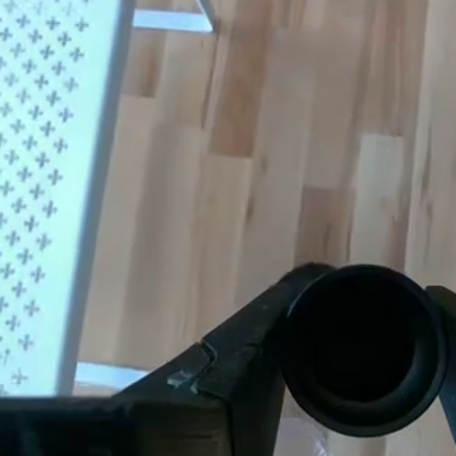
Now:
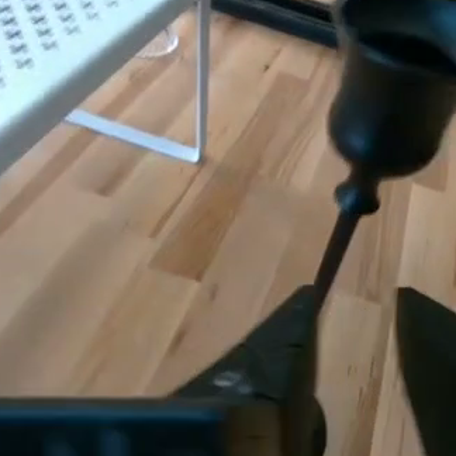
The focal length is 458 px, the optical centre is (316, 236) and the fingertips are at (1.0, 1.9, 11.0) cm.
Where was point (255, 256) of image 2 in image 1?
[289, 119]
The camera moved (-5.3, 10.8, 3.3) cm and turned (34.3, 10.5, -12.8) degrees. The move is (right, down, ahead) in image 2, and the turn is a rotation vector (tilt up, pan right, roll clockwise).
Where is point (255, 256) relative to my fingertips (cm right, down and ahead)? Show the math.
Same point in image 1: (289, 119)
Lens distortion: small
With the camera's turn undone = (289, 119) rotated by (-34.3, -10.5, 12.8) degrees = (195, 388)
Parallax in y = 388 - 256 = 132 px
Pixels from centre = 388 - 236 = 152 px
Depth = (focal length × move down - pixels from centre × move ahead) / parallax = (458 × 10.8 - 152 × 3.3) / 132 = (4946.4 - 501.6) / 132 = 4444.8 / 132 = 33.7 cm
Right of the camera = (x - centre x) × depth / focal length = (255 - 316) × 33.7 / 458 = -4.5 cm
Down from the camera = (y - centre y) × depth / focal length = (256 - 236) × 33.7 / 458 = 1.5 cm
From the fingertips = (right, down, depth) - fingertips = (-4.5, 1.5, 33.7) - (1.0, 1.9, 11.0) = (-5.5, -0.4, 22.7) cm
Is that point where the fingertips would close? no
